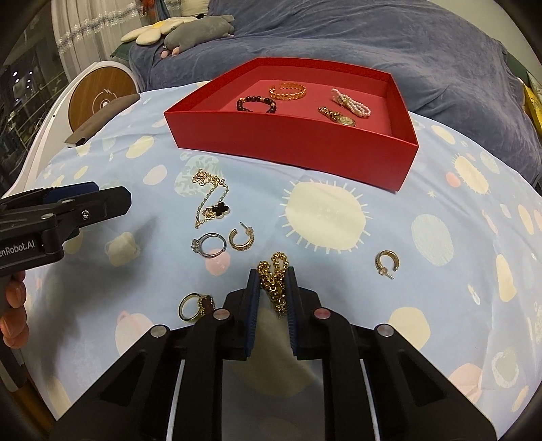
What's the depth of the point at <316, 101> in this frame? 26.3 cm
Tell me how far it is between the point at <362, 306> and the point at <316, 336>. 5.7 cm
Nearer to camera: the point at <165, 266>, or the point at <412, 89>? the point at <165, 266>
